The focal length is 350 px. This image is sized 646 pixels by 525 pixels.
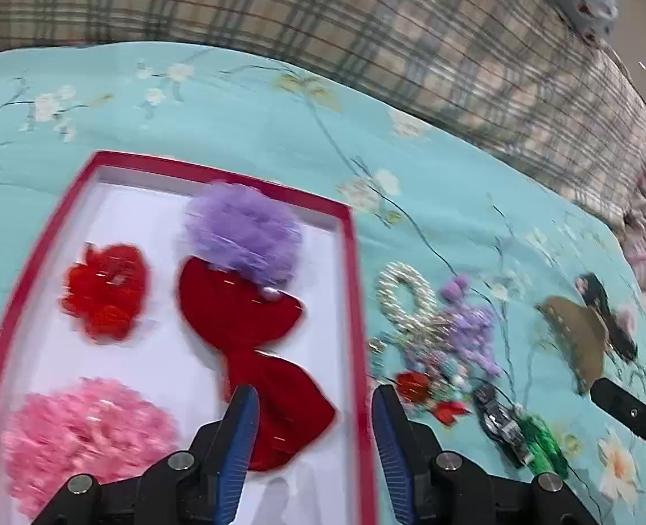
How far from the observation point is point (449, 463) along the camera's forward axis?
0.232 feet

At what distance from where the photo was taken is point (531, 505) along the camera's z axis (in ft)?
0.185

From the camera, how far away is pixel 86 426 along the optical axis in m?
0.118

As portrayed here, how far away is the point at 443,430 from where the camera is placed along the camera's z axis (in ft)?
0.756

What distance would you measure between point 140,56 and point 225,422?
380 millimetres

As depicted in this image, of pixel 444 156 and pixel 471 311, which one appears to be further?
pixel 444 156

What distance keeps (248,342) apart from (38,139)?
0.862 feet

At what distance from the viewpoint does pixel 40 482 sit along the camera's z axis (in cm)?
9.4

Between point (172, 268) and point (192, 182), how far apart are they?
7.4 centimetres

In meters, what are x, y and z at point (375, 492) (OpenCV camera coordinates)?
(0.029, 0.121, 0.156)

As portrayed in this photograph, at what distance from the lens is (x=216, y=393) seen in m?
0.184

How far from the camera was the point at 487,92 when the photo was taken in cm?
43.8

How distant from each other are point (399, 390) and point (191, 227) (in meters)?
0.179

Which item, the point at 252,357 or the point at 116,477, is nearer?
the point at 116,477

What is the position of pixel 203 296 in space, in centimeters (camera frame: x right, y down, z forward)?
(-7.0, 1.9, 19.8)

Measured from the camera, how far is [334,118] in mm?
354

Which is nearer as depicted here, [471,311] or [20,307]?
[20,307]
